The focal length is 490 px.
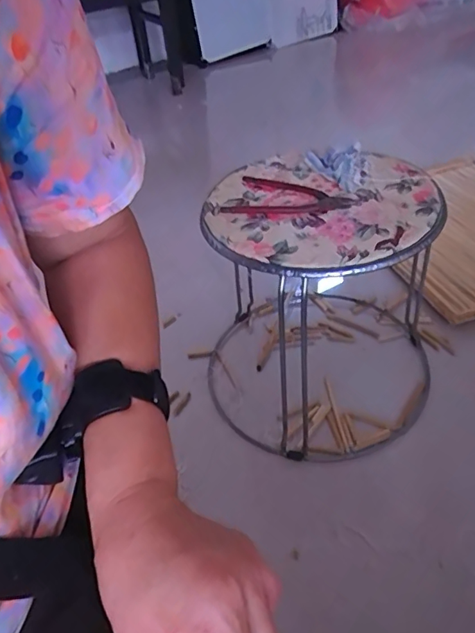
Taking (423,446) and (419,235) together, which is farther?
(423,446)

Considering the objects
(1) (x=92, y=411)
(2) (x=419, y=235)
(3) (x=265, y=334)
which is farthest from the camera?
(3) (x=265, y=334)

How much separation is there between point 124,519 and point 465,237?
1.02 metres

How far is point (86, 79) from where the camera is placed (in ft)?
0.78

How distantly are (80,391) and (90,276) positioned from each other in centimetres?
8.3

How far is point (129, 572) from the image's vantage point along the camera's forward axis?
0.25 m

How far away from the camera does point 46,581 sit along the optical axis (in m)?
0.28

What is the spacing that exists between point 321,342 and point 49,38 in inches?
28.27

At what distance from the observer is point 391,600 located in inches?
21.62

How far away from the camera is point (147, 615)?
23.7 cm

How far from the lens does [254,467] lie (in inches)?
26.84

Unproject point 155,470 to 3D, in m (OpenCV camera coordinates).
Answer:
(-0.049, 0.091, 0.289)

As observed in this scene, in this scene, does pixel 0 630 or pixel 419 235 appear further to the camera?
pixel 419 235

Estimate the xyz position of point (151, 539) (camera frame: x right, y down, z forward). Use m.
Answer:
(-0.045, 0.115, 0.252)

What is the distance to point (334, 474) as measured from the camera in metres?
0.66

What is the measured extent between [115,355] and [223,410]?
1.501 ft

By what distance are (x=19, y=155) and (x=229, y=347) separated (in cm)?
70.1

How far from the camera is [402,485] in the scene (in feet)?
2.11

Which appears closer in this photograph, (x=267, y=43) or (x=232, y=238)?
(x=232, y=238)

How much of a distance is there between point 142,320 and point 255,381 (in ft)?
1.81

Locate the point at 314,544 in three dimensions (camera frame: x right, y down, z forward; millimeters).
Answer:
(96, 283, 607)

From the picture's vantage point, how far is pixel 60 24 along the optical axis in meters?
0.22

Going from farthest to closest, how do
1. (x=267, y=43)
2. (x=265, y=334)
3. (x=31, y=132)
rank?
1. (x=267, y=43)
2. (x=265, y=334)
3. (x=31, y=132)
